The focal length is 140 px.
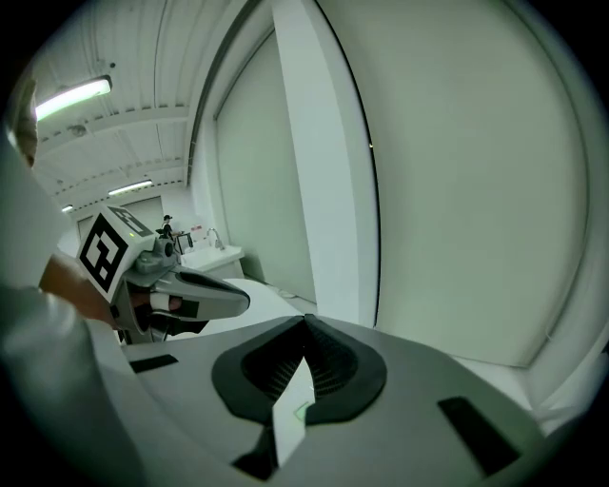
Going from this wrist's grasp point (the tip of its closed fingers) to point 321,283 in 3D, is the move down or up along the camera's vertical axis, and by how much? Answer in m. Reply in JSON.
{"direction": "down", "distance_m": 0.105}

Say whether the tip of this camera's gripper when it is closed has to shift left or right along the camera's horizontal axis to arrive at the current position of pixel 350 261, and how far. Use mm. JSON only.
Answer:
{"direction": "right", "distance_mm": 147}

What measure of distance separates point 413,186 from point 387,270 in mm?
313

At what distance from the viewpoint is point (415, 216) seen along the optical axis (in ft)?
1.281

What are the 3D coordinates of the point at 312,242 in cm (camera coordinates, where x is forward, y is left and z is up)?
(52.7, -2.5, 0.8)

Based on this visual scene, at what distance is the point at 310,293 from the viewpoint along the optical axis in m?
0.880

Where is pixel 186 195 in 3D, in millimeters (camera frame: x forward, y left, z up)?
(3806, 3897, 1603)

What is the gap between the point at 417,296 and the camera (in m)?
0.437

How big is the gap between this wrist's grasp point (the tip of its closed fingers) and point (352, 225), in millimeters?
341

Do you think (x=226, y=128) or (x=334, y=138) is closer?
(x=334, y=138)

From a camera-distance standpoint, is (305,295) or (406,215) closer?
(406,215)

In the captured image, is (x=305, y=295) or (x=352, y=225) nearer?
(x=352, y=225)

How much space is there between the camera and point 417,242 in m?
0.405

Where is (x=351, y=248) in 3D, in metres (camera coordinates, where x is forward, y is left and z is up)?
(0.421, -0.138, -0.014)

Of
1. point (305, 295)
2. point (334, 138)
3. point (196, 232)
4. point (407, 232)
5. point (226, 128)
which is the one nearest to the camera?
point (334, 138)

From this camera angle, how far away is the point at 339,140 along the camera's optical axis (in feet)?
1.134

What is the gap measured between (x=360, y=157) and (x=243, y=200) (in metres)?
1.076

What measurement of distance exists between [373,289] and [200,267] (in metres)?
1.104

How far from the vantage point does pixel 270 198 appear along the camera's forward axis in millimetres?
893

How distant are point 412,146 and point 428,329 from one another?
2.171 feet

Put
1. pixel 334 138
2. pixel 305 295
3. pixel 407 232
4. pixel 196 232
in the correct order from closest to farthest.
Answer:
pixel 334 138
pixel 407 232
pixel 305 295
pixel 196 232

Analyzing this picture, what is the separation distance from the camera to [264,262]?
1.196m

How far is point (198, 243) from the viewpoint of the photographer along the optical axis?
201.4 centimetres

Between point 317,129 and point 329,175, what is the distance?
6.16 inches

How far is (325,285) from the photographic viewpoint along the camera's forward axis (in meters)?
0.542

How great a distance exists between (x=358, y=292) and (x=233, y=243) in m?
1.618

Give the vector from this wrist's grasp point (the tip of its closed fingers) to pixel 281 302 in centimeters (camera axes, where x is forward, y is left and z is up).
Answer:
(65.0, 12.8, -27.2)
